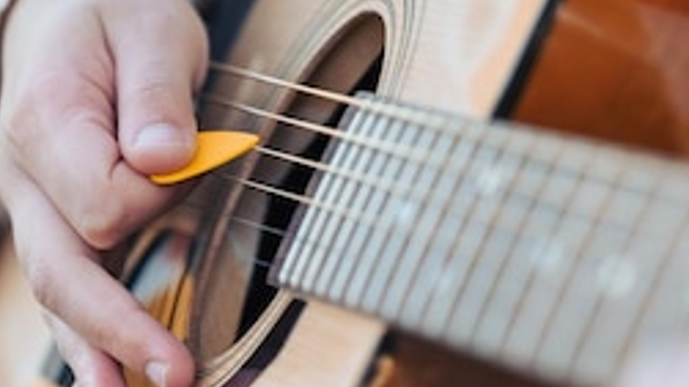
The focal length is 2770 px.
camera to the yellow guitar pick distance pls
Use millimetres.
660 mm
